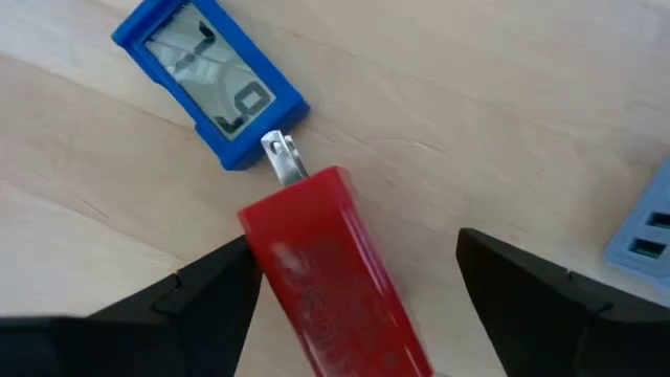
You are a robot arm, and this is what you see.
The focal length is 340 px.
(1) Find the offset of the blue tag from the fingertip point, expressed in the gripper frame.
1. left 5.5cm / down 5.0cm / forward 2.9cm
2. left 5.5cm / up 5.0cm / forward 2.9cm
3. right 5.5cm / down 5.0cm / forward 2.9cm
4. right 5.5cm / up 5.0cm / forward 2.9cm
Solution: 2
